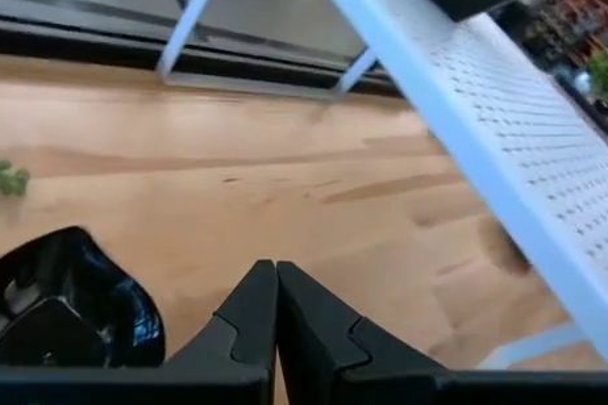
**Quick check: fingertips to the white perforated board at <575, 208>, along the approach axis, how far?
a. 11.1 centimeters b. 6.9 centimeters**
b. 6.9 centimeters

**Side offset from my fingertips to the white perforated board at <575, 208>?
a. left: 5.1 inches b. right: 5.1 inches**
b. right: 5.1 inches

